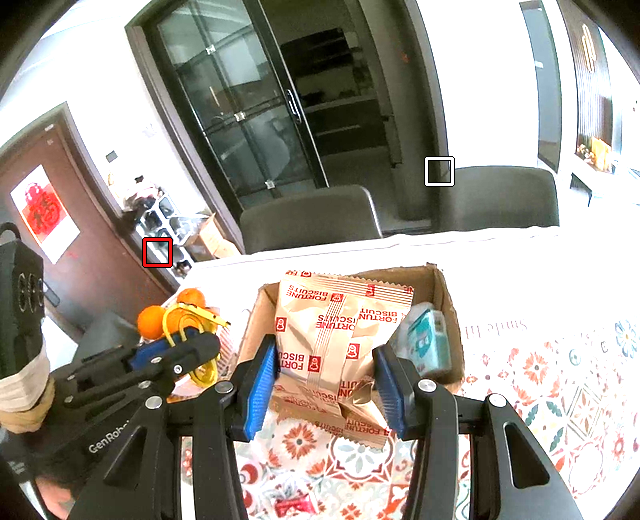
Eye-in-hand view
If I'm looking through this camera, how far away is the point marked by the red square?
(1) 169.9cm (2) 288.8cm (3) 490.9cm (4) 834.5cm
1
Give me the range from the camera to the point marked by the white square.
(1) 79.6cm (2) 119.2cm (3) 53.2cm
2
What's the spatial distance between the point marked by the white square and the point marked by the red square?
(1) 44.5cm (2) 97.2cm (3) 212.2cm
3
